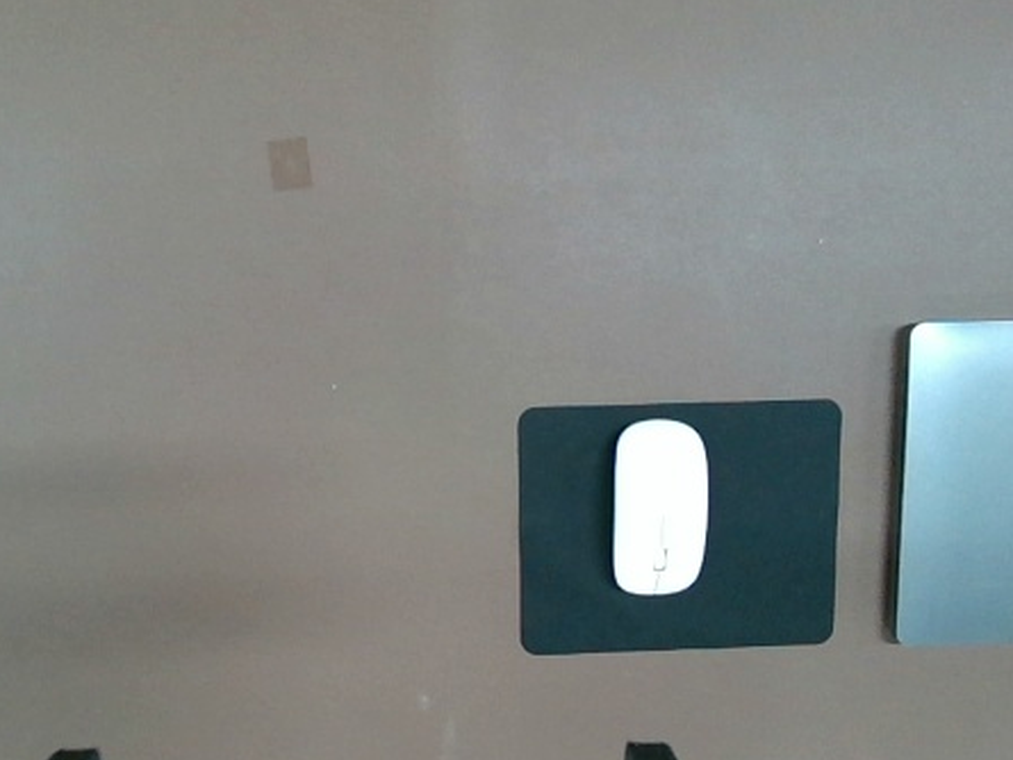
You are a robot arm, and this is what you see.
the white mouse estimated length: 11.3 cm
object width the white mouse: 5.8 cm
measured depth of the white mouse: 55.5 cm
